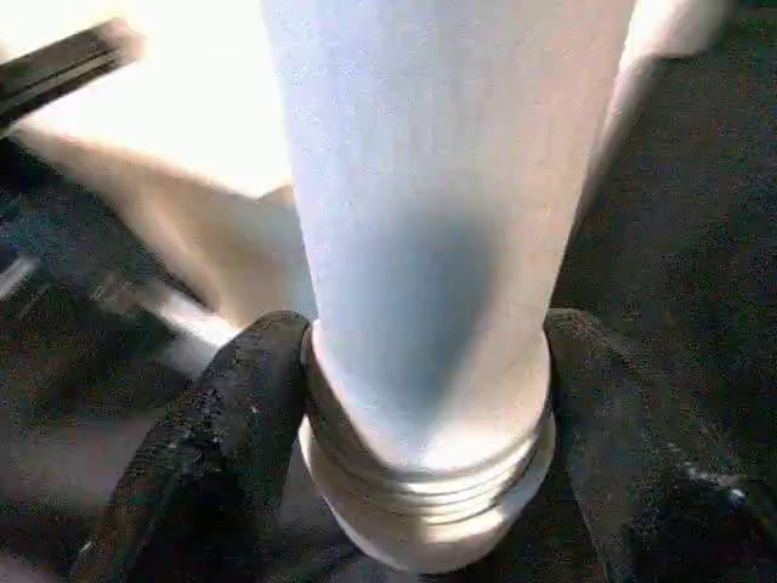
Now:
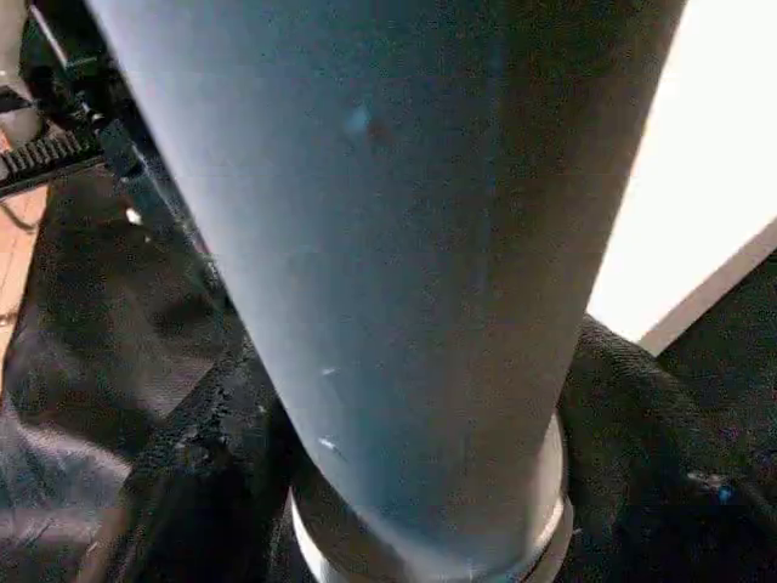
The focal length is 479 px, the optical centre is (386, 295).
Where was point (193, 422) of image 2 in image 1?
on the gripper
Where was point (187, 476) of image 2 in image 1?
on the gripper
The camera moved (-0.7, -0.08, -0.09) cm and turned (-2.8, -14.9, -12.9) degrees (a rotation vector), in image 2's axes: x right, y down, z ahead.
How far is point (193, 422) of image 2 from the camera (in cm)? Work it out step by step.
In image 1: it moves with the camera, so can't triangulate
Depth: about 6.9 cm
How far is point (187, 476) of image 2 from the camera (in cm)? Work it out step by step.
In image 1: it moves with the camera, so can't triangulate
Depth: about 6.3 cm
